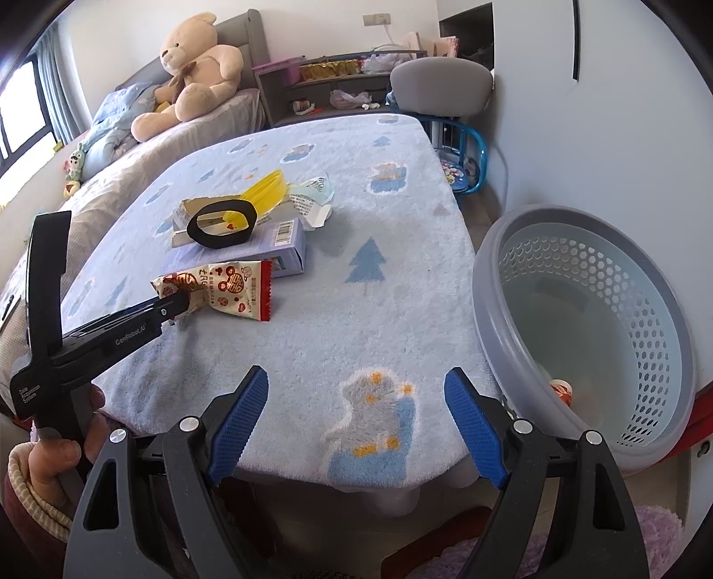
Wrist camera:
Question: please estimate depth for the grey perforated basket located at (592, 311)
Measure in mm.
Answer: Somewhere near 259 mm.

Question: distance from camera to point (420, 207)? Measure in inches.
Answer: Looks like 10.9 in.

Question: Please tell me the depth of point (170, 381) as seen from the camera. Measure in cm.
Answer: It's roughly 18.0 cm from the lens.

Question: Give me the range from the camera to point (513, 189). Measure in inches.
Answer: The depth is 28.0 in.

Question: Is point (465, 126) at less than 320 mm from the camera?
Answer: no

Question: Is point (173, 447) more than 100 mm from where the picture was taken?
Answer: no

